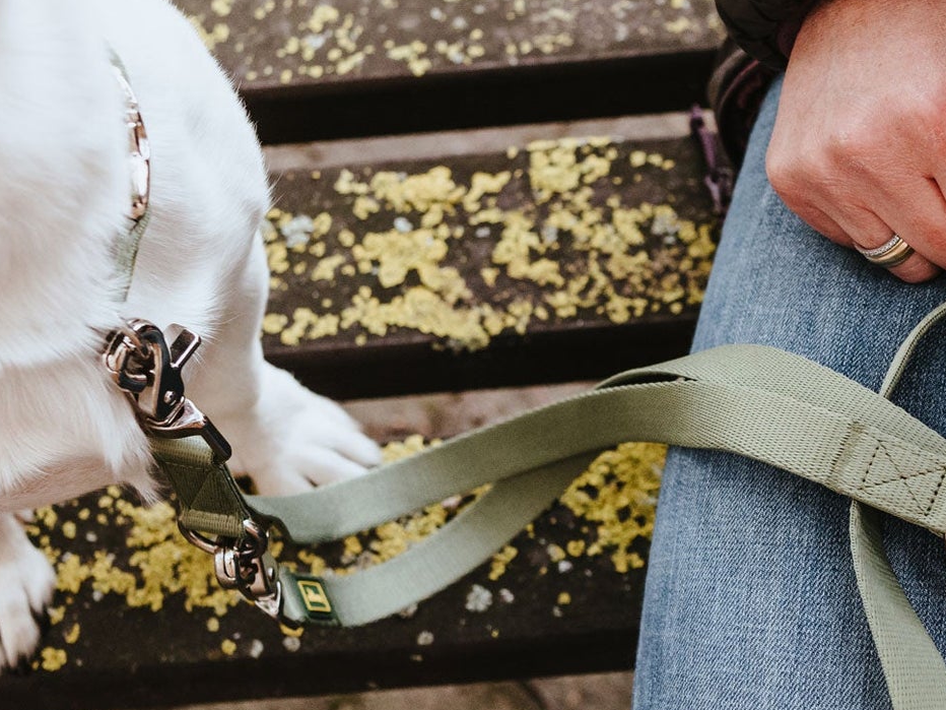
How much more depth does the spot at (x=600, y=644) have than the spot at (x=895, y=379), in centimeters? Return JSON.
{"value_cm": 10.5}
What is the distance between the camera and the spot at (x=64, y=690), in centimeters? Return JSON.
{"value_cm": 73.6}
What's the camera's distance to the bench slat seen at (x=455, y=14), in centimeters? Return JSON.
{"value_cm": 79.6}
